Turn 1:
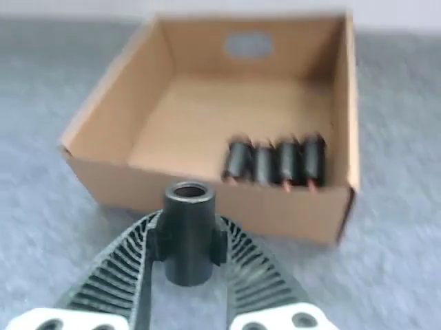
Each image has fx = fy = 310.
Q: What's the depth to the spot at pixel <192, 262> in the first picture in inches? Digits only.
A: 4.5
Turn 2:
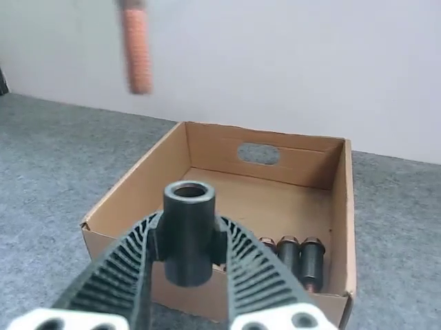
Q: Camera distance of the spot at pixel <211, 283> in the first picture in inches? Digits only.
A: 8.2
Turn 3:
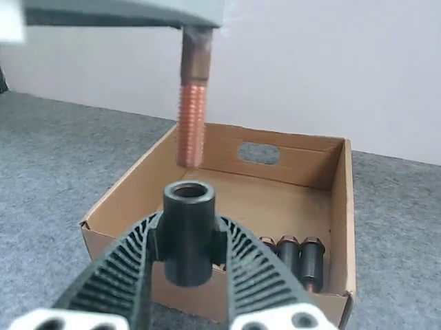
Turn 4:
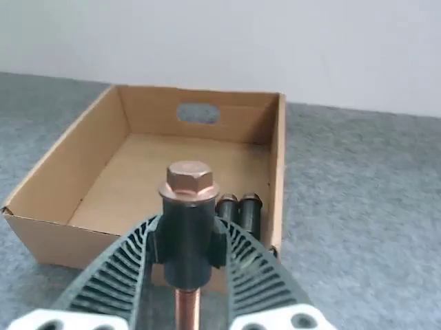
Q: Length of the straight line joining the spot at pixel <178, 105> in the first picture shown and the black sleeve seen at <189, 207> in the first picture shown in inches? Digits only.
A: 9.8
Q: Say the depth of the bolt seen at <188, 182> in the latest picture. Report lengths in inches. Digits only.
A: 4.2
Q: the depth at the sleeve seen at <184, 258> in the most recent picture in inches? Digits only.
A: 4.5
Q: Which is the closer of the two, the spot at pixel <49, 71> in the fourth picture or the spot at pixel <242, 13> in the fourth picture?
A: spot at pixel <242, 13> in the fourth picture
